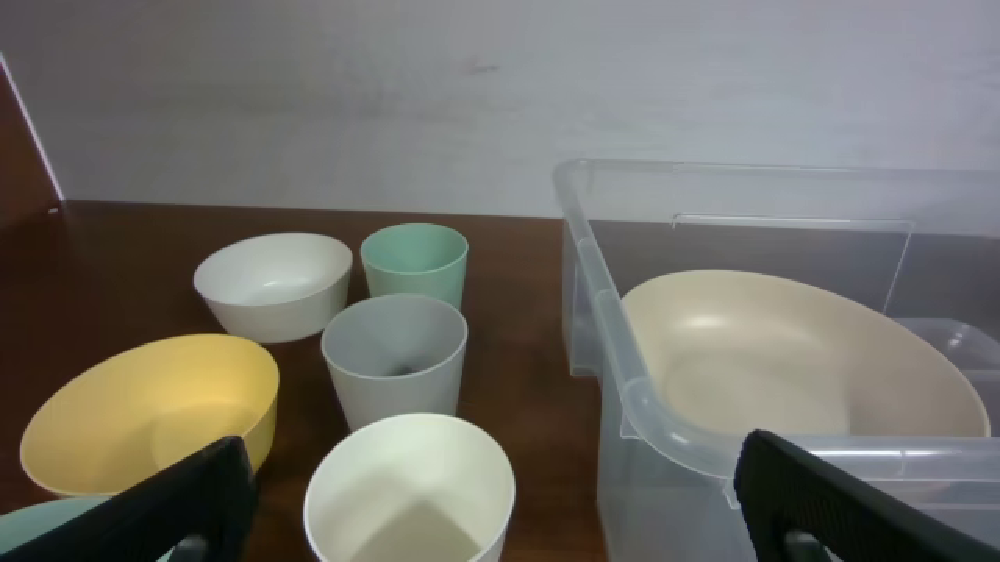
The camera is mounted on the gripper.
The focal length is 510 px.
- Seen from the wrist camera, is moving the beige bowl at 772,358 toward the white bowl at 272,280 a move to the right or to the left?
= left
- Thinking about the white cup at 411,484, would the container at 880,234 need to go farther away from the camera or closer to the camera to end up in the same spot?
= closer
- Which way must the container at 880,234 move to be centred horizontally in the photo, right or left?
= left
- Moving the white cup toward the white bowl at 272,280: up or down, as seen in the picture?
= up
- The container at 880,234 stays where it is. Does the white cup need to move up or down in the image to get there?
= up
- When the beige bowl at 772,358 is moved to the white cup, is the motion up or down in the image?
= down
